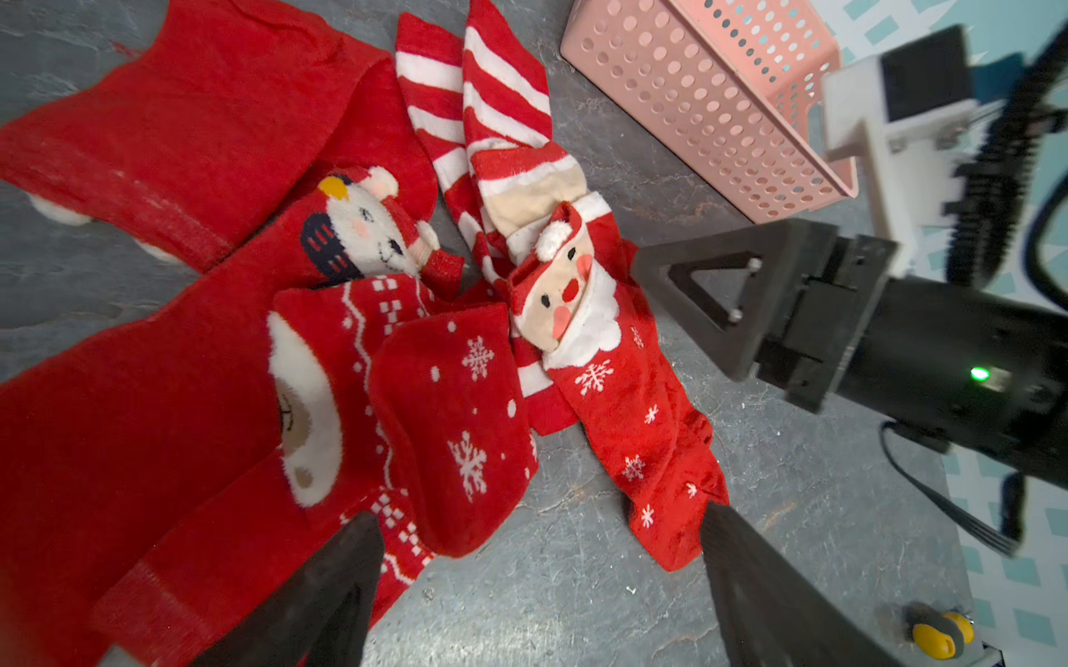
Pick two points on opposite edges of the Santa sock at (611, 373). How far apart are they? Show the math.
Real size ≈ 21.9 cm
Edge pixels: (543, 230), (697, 554)
Size in the image = sqrt((697 - 543)^2 + (554 - 230)^2) = 359 px
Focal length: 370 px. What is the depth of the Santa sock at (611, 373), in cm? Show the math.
Depth = focal length * real size / size in the image = 370 * 21.9 / 359 = 22.6 cm
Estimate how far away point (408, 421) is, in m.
0.130
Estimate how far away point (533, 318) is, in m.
0.189
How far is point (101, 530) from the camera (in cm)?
12.2
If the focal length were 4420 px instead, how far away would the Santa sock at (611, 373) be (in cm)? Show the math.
Depth = focal length * real size / size in the image = 4420 * 21.9 / 359 = 269.6 cm
